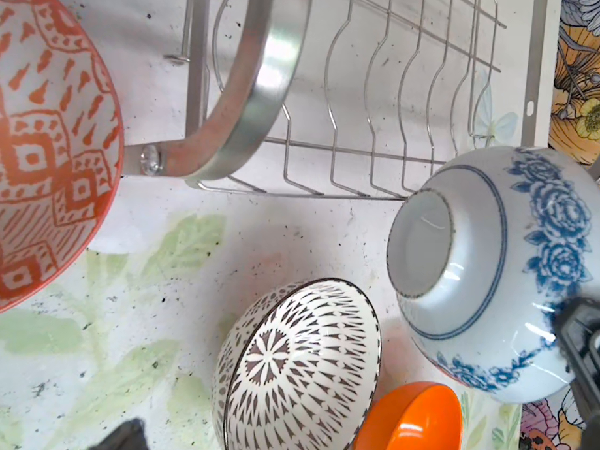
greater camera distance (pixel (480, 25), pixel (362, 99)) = pixel (480, 25)
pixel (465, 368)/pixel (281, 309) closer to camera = pixel (465, 368)
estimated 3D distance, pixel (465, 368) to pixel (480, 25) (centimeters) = 36
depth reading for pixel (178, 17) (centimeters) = 24
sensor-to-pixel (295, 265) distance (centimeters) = 31
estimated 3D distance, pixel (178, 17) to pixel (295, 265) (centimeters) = 16
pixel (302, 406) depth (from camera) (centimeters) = 30
